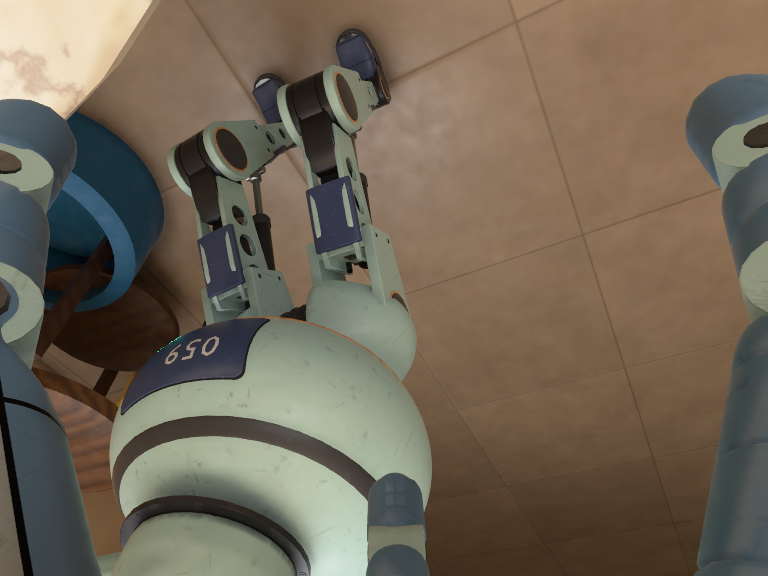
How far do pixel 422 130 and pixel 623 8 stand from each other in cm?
44.2

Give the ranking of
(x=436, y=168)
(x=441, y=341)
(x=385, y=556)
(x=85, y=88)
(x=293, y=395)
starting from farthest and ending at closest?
1. (x=441, y=341)
2. (x=436, y=168)
3. (x=293, y=395)
4. (x=85, y=88)
5. (x=385, y=556)

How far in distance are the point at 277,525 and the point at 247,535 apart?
0.079ft

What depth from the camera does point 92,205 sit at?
44.02 inches

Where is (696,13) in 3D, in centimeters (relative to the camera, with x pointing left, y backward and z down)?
(-58.5, -101.3, -51.4)

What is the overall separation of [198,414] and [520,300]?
118.0 centimetres

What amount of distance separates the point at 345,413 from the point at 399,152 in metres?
0.866

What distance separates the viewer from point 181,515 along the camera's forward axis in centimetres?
42.4

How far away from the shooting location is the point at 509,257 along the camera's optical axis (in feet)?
4.626

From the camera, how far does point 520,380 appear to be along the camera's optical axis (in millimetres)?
1733

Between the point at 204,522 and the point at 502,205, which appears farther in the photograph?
the point at 502,205

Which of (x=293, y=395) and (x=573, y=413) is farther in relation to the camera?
(x=573, y=413)

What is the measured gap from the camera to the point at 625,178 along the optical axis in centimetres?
124.5

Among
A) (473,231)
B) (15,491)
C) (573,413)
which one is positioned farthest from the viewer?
(573,413)

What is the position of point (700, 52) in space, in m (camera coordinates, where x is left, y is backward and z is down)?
(-0.619, -1.058, -0.461)

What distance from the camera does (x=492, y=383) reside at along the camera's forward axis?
174.9cm

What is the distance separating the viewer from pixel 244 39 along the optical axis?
1.081 meters

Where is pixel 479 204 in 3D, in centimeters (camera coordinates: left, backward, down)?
(-23.1, -130.8, -20.2)

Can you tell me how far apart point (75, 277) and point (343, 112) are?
798 millimetres

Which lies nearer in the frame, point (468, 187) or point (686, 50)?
point (686, 50)

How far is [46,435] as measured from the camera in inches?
2.38

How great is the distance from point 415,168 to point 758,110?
3.887ft

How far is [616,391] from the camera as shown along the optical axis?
1747 mm
